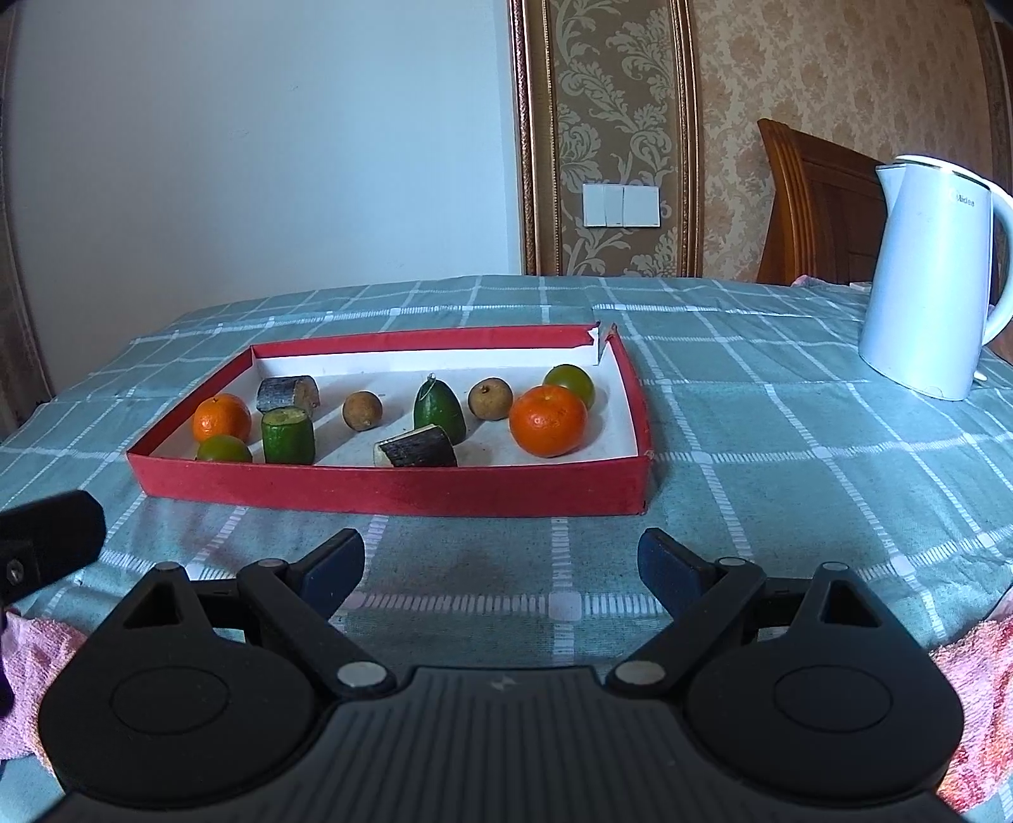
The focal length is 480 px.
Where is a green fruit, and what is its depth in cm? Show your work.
Pixel: (437, 407)
Opposite edges: (416, 398), (463, 419)
Apparent span = sqrt((463 - 416)^2 + (419 - 398)^2) = 51 px
Actual span: about 3.1 cm
Distance from the camera = focal length * actual span / apparent span = 480 * 3.1 / 51 = 29.2 cm
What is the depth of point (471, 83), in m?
0.773
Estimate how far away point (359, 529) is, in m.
0.225
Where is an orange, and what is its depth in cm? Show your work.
Pixel: (546, 415)
Opposite edges: (509, 421), (586, 421)
Apparent span = 586 - 509 = 77 px
Actual span: about 4.3 cm
Distance from the camera = focal length * actual span / apparent span = 480 * 4.3 / 77 = 26.8 cm
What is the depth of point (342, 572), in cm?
10.9
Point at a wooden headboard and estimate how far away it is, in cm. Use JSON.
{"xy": [828, 218], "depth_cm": 90.7}
